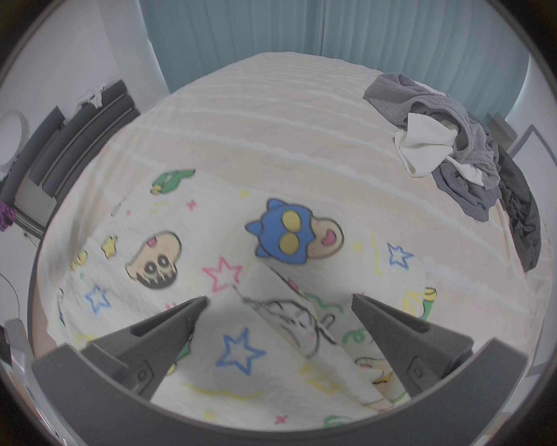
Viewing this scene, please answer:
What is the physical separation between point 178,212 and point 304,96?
0.34 metres

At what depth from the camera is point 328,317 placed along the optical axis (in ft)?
0.29

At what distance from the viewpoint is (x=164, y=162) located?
18.3 centimetres

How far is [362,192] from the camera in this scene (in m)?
0.15

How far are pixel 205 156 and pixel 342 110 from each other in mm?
262

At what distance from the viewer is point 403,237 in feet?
0.43

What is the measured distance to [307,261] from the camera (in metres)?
0.10

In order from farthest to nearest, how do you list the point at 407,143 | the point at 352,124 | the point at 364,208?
1. the point at 352,124
2. the point at 407,143
3. the point at 364,208

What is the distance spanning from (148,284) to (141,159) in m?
0.23

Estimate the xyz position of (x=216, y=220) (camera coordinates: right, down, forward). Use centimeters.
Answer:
(-4.2, -0.1, 10.1)

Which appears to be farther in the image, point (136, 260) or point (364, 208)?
point (364, 208)

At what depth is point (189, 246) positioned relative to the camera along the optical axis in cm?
9.4

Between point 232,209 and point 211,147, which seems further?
point 211,147

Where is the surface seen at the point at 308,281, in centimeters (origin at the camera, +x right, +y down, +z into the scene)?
(1.9, 3.8, 9.5)

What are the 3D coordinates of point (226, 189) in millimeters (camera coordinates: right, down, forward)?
(-38, -24, 107)

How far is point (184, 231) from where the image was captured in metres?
0.10

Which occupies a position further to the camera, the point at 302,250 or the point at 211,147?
the point at 211,147

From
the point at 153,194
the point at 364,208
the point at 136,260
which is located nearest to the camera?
the point at 136,260

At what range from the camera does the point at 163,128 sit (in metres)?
0.23

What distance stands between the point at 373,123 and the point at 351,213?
0.719 ft

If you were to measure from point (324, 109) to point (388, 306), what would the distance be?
0.31 m

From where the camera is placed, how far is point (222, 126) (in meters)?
0.21

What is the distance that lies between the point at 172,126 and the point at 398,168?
1.298ft
